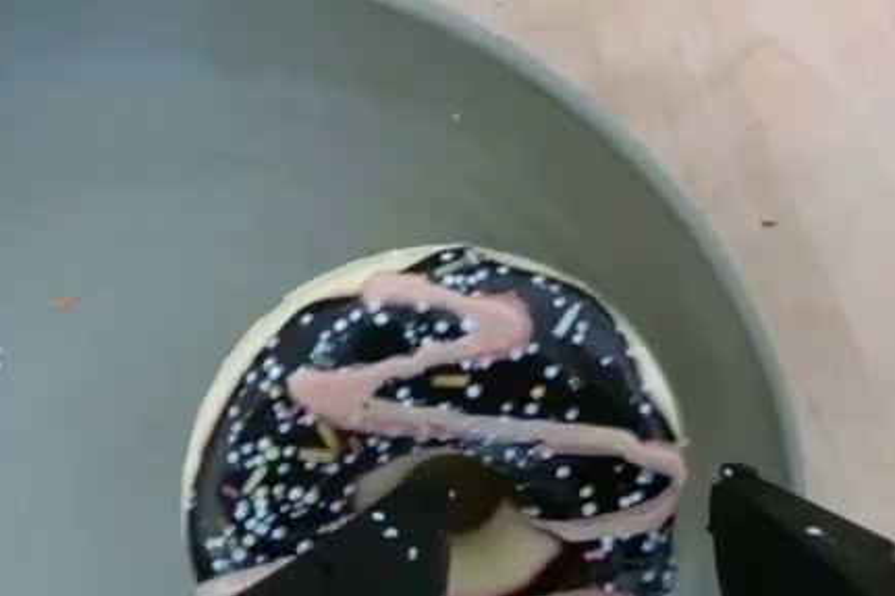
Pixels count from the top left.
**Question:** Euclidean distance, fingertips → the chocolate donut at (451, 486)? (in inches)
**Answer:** 0.8 inches

